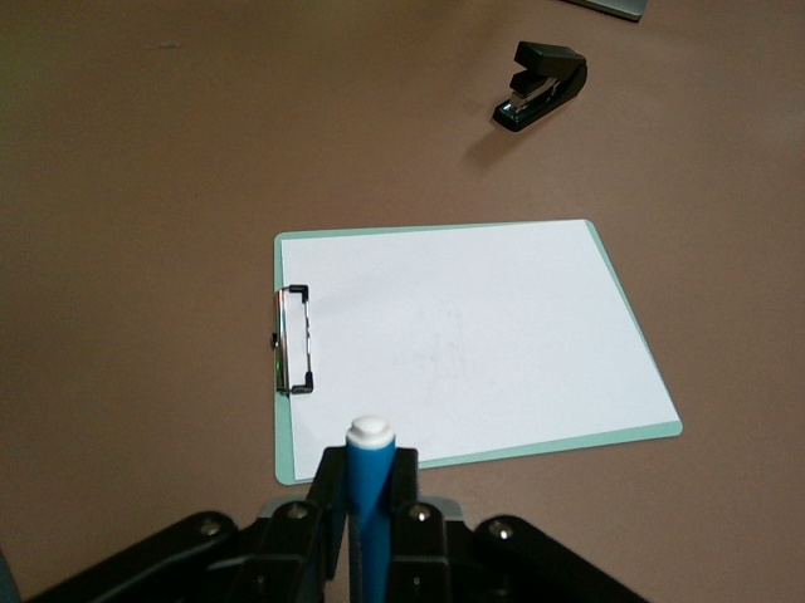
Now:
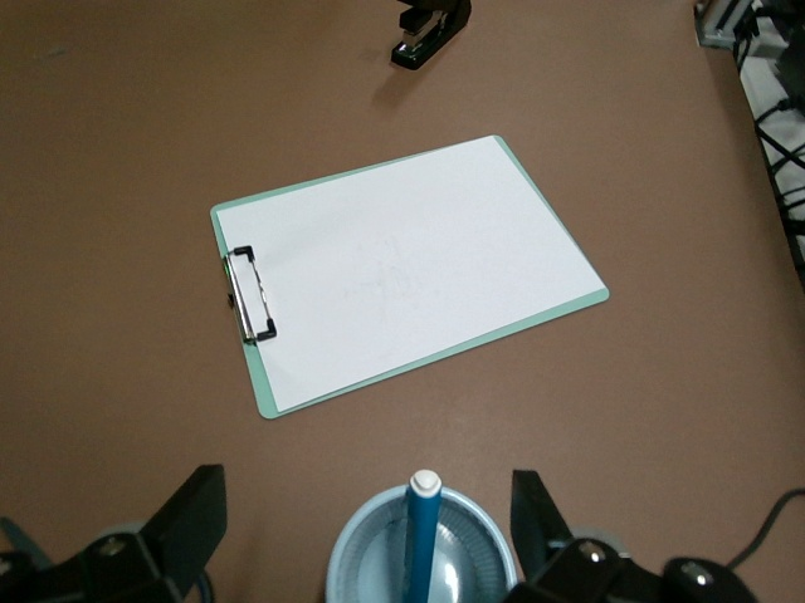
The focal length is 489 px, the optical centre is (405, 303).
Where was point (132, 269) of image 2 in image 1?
[183, 282]
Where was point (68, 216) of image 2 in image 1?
[135, 212]
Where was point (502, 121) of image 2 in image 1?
[596, 206]
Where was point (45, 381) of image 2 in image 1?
[68, 383]
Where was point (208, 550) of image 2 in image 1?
on the gripper
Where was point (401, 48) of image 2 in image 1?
[506, 107]
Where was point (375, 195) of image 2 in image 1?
[448, 258]
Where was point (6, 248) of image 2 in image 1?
[69, 232]
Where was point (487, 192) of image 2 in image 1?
[567, 282]
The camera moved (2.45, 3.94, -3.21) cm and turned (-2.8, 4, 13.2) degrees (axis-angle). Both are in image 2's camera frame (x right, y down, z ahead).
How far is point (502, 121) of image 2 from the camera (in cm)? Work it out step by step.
Same point in image 1: (596, 206)
Lens distortion: small
With the camera's turn undone = (596, 206) rotated by (2.8, -4, -13.2) degrees = (531, 147)
Parallax in x = 531 − 502 = 29 px
Pixels from centre = 531 − 405 = 126 px
Depth = (focal length × move right − pixels from centre × move ahead) / parallax = (489 × 2.45 − 126 × (-3.21)) / 29 = (1198.05 − (-404.46)) / 29 = 1602.51 / 29 = 55.3 cm
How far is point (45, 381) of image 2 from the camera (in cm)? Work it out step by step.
Same point in image 1: (68, 383)
Lens distortion: small
With the camera's turn undone = (68, 383) rotated by (2.8, -4, -13.2) degrees = (46, 444)
Parallax in y = 444 − 381 = 63 px
Pixels from centre = 444 − 303 = 141 px
Depth = (focal length × move down − pixels from centre × move ahead) / parallax = (489 × 3.94 − 141 × (-3.21)) / 63 = (1926.66 − (-452.61)) / 63 = 2379.27 / 63 = 37.8 cm
